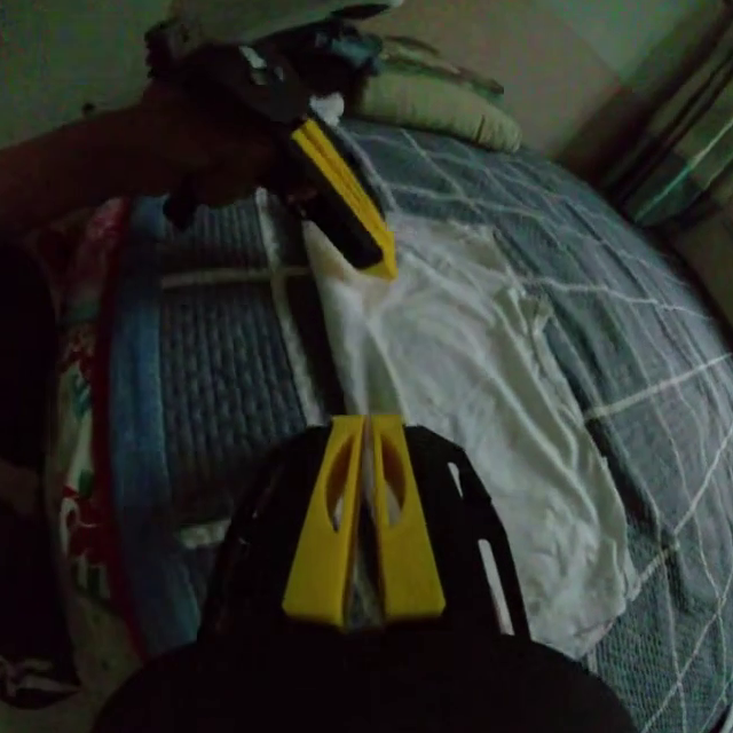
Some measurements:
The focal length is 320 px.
Query: What is the distance between the camera and the surface at 581,307?
Result: 41.4 centimetres
Query: Please identify which of the surface at 120,443 and the shirt at 473,403 is nearest the camera.
Result: the surface at 120,443
Query: Compare the depth of the surface at 526,152 and the surface at 572,568. Which is farther?
Result: the surface at 526,152
